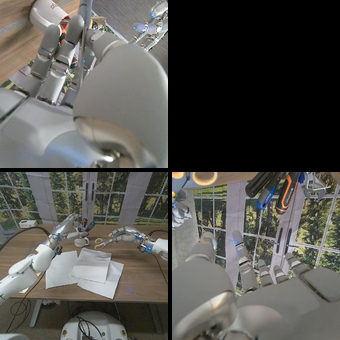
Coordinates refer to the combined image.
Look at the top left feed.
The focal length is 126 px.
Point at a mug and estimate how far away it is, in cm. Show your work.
Position in the image: (45, 11)
Endpoints: (35, 26), (56, 3)
Apparent size = √((56 - 35)² + (26 - 3)²) = 31 px
Physical size ≈ 8.8 cm
Distance = focal length × physical size / apparent size = 126 × 8.8 / 31 = 35.8 cm
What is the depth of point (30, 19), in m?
0.377
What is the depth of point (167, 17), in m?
0.276
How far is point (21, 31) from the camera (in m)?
0.395
